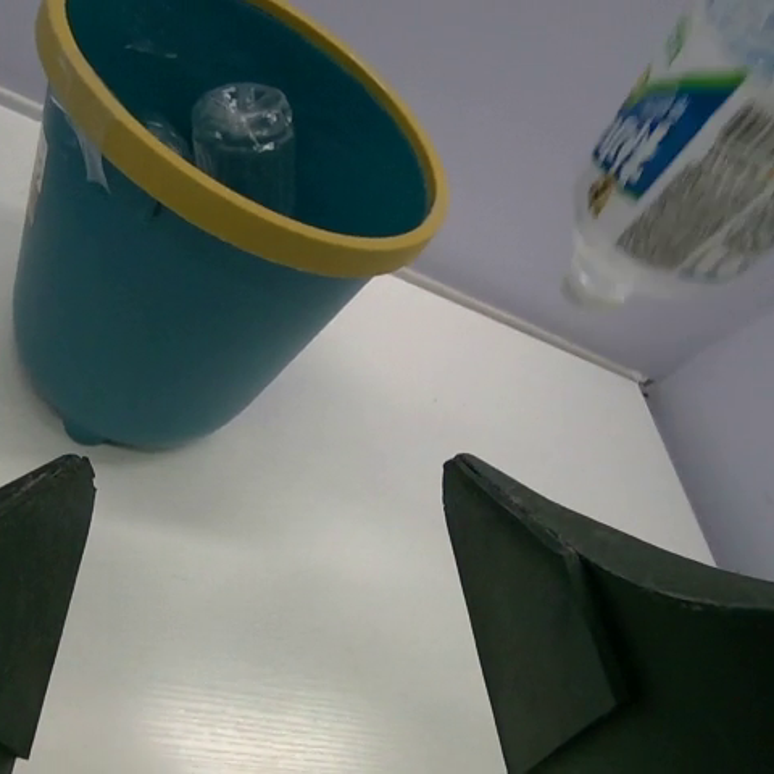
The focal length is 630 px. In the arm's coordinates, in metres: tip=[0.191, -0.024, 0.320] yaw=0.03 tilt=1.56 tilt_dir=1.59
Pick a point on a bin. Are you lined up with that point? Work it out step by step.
Bin: at (162, 308)
Spot straight below the gripper: (33, 720)
Error right in the image: about -0.004 m
Error up in the image: about 0.171 m
Image right, in the arm's axes = (cos(yaw), sin(yaw)) = (cos(0.03), sin(0.03)) = (1.000, 0.030)
Image up, in the arm's axes = (-sin(yaw), cos(yaw)) = (-0.030, 1.000)
Move = error right * image right + error up * image up = -0.004 * (1.000, 0.030) + 0.171 * (-0.030, 1.000) = (-0.009, 0.171) m
New position = tip + move = (0.191, -0.024) + (-0.009, 0.171) = (0.182, 0.147) m
Distance to move = sqrt((-0.009)^2 + 0.171^2) = 0.171 m
Lined up (within 0.02 m)? 0.171 >= 0.02, so no
